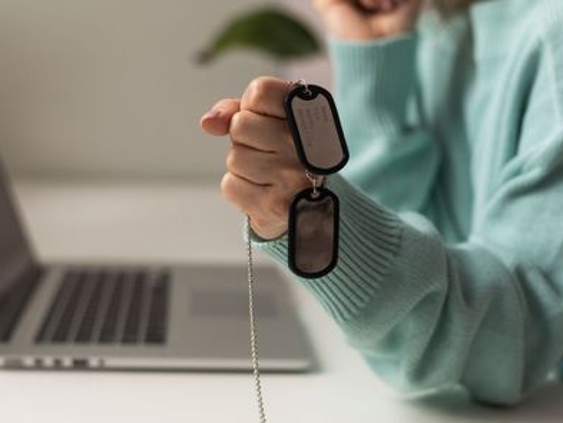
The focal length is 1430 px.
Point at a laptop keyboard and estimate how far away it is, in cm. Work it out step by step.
Position in the image: (108, 309)
Edge pixels: (43, 320), (166, 300)
Size in the image = √((166 - 43)² + (320 - 300)²) = 125 px
Physical size ≈ 10.1 cm
Depth = focal length × physical size / size in the image = 1430 × 10.1 / 125 = 115.5 cm
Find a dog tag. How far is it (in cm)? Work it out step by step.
Position in the image: (315, 129)
Edge pixels: (301, 83), (330, 174)
Size in the image = √((330 - 301)² + (174 - 83)²) = 96 px
Physical size ≈ 5.5 cm
Depth = focal length × physical size / size in the image = 1430 × 5.5 / 96 = 81.9 cm
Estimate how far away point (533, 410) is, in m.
1.000
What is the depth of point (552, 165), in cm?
95.6
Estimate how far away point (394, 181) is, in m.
1.225
